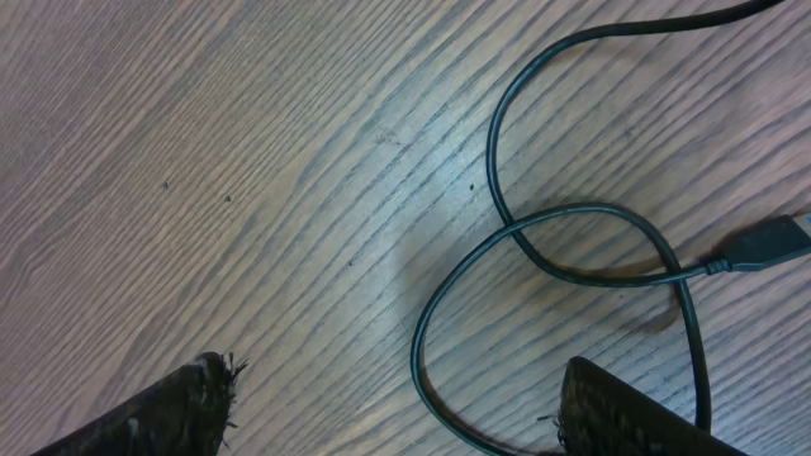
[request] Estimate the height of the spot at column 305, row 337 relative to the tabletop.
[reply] About 0.0 cm
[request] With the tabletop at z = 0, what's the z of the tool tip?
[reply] About 11.2 cm
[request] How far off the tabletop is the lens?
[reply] About 20.1 cm
